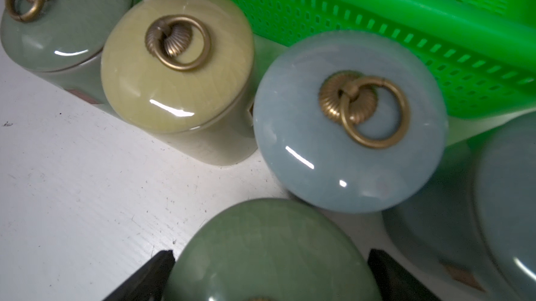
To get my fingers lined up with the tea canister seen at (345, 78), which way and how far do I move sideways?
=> right: 0.029 m
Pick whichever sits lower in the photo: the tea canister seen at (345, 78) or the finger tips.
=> the finger tips
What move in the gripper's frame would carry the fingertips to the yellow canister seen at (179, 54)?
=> left: 0.041 m, up: 0.081 m, forward: 0.034 m
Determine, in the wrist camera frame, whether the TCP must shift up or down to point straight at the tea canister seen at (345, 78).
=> up
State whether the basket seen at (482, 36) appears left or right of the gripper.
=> right
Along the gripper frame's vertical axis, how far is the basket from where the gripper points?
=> up: 0.088 m
